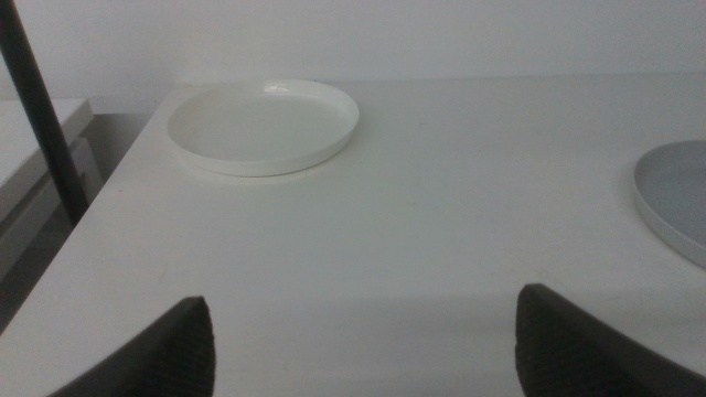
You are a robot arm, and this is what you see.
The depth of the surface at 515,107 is 55 centimetres.
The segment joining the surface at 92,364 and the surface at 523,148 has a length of 39 centimetres.
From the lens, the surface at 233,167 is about 43 centimetres away.
